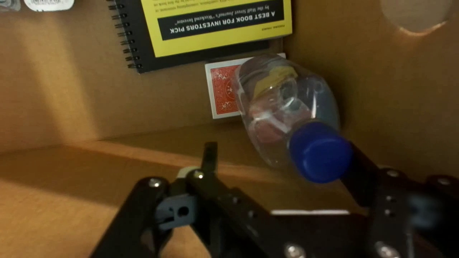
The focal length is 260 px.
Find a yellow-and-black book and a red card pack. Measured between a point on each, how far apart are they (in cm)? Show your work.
Yellow-and-black book: pixel (222, 21), depth ≈ 25.3 cm
Red card pack: pixel (224, 89), depth ≈ 29.7 cm
Difference in the image plane ≈ 5.8 cm
Depth difference = 29.7 − 25.3 = 4.4 cm
Total distance = √(difference in the image plane² + depth difference²) = √(5.8² + 4.4²) = 7.3 cm
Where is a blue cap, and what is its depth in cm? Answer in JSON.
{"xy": [320, 152], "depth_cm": 13.7}
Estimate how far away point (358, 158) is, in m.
0.14
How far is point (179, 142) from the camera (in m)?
0.29
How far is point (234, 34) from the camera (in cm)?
25.8
